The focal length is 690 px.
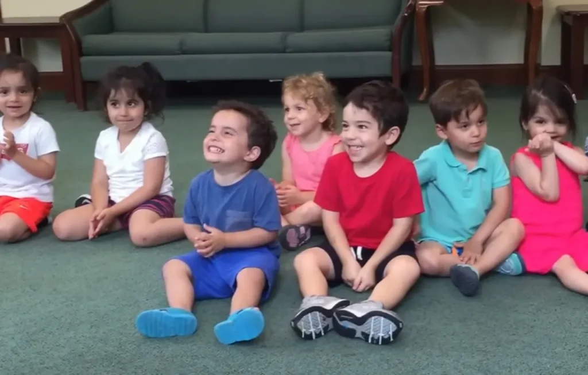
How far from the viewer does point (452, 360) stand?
52.1 inches

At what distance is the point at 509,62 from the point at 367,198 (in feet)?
11.6

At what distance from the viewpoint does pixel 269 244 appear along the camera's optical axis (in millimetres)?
1695

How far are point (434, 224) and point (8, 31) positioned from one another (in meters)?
3.60

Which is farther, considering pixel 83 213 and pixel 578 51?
pixel 578 51

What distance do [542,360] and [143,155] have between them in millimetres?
1313

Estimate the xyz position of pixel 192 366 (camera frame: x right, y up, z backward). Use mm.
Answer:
(-198, -347, -1333)

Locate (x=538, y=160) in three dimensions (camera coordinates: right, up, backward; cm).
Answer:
(63, 7, -177)

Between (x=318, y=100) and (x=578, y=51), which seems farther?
(x=578, y=51)

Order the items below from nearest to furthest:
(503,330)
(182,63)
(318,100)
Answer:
(503,330) → (318,100) → (182,63)

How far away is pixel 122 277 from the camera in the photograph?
1801 mm

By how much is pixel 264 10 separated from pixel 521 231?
3313 mm

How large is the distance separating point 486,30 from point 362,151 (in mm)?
3521

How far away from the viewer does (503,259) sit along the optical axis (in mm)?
1728

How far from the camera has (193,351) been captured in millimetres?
1385

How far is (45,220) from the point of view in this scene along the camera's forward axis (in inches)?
88.0

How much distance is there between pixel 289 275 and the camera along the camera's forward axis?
179 cm

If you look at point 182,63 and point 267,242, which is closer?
point 267,242

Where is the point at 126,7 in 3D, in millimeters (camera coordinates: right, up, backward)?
(-1166, 1252, -4773)

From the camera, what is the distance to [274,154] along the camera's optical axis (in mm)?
3090

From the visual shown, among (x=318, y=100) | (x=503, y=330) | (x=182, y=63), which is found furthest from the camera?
(x=182, y=63)

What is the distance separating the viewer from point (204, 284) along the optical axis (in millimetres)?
1635

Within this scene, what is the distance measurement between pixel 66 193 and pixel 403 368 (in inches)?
67.1
